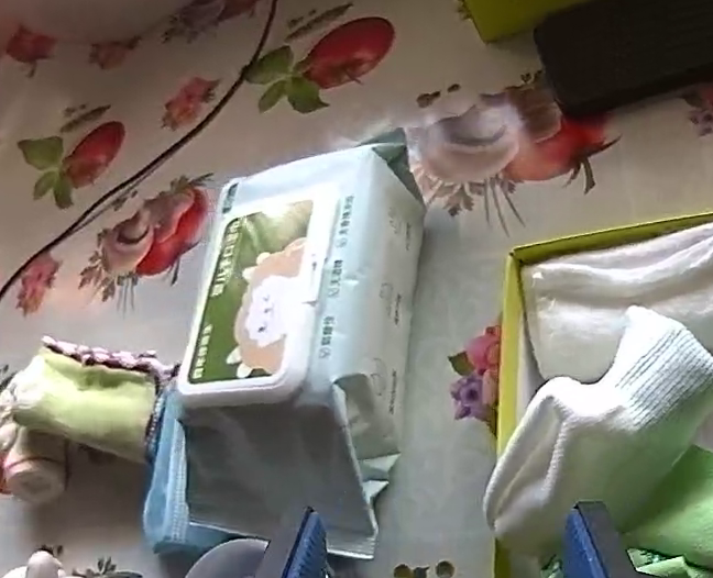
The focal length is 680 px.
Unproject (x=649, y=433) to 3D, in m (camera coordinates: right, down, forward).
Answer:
(0.083, 0.040, 0.176)

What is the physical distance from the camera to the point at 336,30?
456 millimetres

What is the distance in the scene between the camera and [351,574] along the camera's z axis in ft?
0.849

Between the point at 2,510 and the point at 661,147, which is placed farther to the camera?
the point at 2,510

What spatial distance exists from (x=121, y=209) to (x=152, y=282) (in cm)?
9.4

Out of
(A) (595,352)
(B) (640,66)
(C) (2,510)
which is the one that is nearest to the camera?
(A) (595,352)

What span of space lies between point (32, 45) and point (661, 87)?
1.883 ft

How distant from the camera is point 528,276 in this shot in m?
0.254

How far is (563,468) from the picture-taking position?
178mm

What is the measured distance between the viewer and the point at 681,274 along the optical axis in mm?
220

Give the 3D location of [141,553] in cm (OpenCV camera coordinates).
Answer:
(-11.7, 13.7, 32.7)

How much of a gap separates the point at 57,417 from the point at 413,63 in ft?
0.952

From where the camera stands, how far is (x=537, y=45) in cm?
34.3

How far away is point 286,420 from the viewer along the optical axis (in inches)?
9.63

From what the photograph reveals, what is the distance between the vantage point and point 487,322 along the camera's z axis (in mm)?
289

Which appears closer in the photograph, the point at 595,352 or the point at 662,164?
the point at 595,352

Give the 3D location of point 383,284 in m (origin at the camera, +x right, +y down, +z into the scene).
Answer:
(0.011, -0.002, 0.272)

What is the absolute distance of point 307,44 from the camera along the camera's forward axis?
0.464m

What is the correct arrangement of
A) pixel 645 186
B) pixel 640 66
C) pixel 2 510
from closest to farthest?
pixel 645 186 < pixel 640 66 < pixel 2 510

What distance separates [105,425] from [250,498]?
108mm

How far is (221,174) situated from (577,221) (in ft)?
0.791

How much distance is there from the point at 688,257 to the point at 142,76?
50.7 centimetres

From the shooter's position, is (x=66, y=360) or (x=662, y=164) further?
(x=66, y=360)
